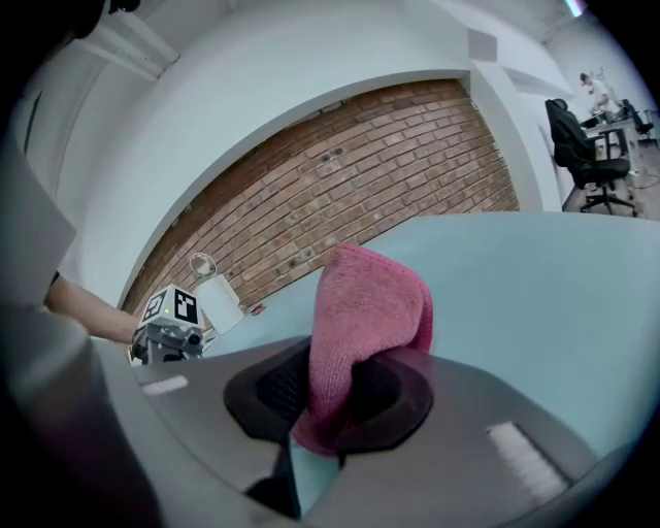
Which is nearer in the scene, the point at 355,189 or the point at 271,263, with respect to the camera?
the point at 355,189

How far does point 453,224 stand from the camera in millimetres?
352

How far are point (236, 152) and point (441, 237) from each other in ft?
2.753

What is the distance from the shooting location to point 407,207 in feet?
2.236

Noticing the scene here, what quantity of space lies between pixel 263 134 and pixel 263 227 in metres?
0.427

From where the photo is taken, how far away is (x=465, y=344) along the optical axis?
10.3 cm

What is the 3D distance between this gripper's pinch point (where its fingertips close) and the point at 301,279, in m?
0.604

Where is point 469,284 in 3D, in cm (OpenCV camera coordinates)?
(17.4, 3.2, 16.1)

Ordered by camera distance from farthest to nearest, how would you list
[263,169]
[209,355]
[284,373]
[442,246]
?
1. [263,169]
2. [209,355]
3. [442,246]
4. [284,373]

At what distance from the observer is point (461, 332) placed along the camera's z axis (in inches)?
4.59

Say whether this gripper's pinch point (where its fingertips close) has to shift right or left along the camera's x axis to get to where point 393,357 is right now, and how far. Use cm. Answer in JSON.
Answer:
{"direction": "right", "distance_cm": 3.7}

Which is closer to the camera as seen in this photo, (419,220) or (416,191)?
(419,220)

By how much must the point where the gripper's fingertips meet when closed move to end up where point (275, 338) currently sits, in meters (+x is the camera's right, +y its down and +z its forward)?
(-0.116, 0.117, 0.194)

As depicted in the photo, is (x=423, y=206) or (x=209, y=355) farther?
(x=423, y=206)

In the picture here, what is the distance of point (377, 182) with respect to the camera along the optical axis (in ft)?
2.171

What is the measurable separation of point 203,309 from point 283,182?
0.657 meters

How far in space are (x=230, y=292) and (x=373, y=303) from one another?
2.486 ft

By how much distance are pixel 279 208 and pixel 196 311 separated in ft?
1.887

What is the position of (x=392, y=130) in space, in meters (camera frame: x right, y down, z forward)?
(0.287, -0.629, 0.608)

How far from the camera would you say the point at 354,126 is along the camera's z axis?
60.9cm

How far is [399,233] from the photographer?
21.88 inches

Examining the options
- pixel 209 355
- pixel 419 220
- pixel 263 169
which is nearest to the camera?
pixel 209 355

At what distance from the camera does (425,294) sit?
0.096m

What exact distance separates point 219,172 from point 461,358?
3.174 ft

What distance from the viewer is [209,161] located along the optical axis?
51.1cm

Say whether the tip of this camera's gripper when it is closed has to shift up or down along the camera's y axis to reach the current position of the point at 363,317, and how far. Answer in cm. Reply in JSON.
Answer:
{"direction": "up", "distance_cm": 1.9}

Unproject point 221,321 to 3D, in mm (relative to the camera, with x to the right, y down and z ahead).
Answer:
(-452, 250, 524)
